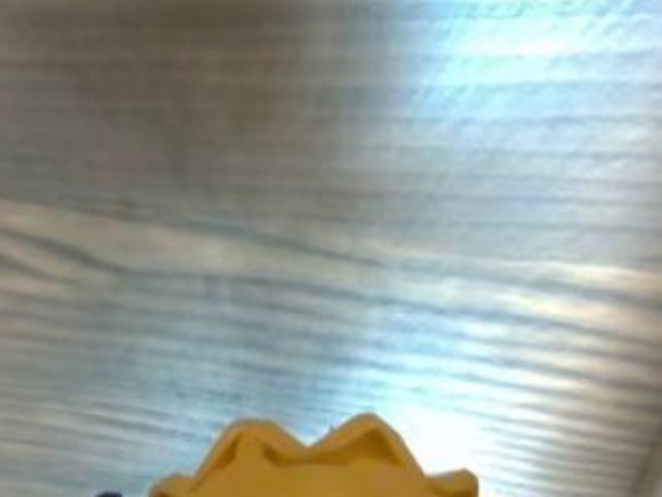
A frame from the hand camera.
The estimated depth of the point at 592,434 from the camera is 0.17 m.
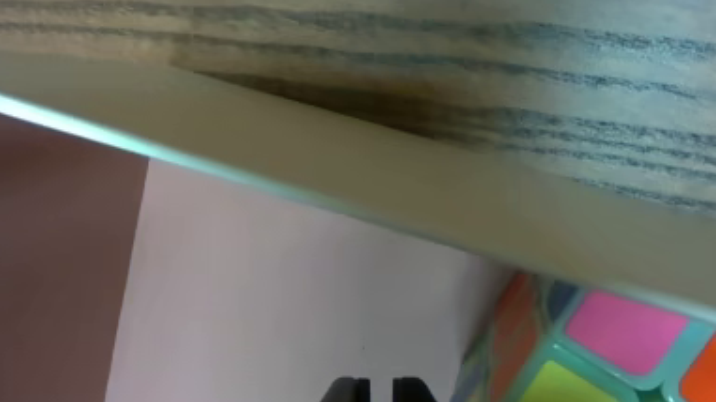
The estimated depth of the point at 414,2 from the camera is 0.15 m.
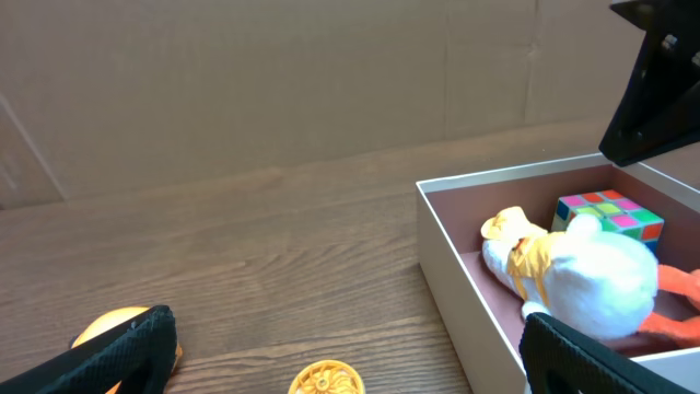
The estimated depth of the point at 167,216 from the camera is 0.51 m.
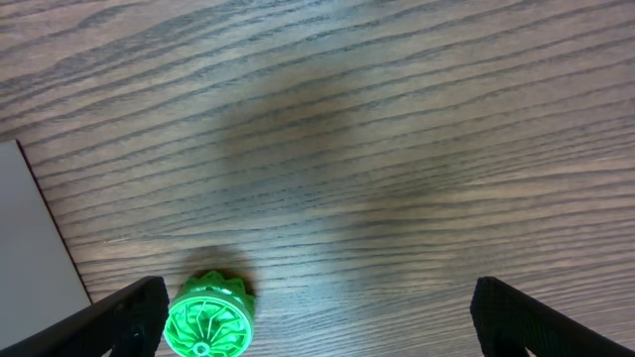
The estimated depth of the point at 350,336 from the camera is 0.22 m.
